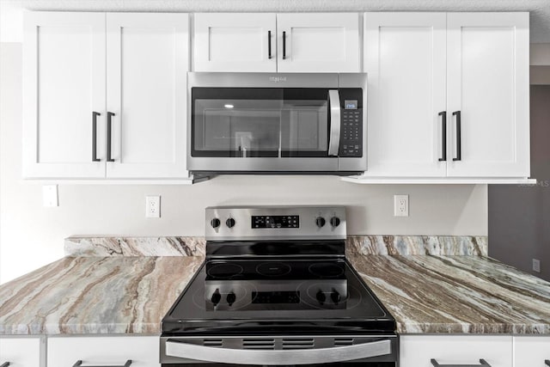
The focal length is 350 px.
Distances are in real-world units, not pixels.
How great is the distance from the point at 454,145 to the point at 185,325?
128cm

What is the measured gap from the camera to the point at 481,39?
150cm

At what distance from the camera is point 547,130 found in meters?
2.57

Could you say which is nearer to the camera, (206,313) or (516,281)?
(206,313)

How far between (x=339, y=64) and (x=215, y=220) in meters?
0.95

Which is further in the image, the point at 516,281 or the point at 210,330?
the point at 516,281

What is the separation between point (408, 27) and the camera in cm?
150

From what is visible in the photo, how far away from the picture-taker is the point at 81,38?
59.1 inches

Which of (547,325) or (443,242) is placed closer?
(547,325)

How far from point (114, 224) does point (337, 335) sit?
1.33 meters

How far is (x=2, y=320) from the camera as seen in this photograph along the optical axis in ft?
3.63

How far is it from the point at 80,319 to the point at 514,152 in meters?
1.79

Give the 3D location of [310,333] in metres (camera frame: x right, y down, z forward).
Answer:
(0.11, 0.48, 1.10)

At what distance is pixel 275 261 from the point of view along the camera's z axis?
1.77m

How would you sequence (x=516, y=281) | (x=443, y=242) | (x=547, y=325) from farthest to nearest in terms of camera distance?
(x=443, y=242)
(x=516, y=281)
(x=547, y=325)

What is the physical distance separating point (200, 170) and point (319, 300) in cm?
71

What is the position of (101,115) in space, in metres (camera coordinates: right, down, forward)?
(-0.74, -0.29, 1.49)

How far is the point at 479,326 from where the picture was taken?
108 centimetres

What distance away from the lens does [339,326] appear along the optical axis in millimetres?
1104

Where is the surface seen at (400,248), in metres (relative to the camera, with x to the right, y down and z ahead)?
(0.67, 0.35, 1.85)

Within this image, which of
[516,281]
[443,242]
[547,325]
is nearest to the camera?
[547,325]

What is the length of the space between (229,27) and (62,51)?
2.38 ft

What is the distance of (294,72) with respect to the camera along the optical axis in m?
1.50
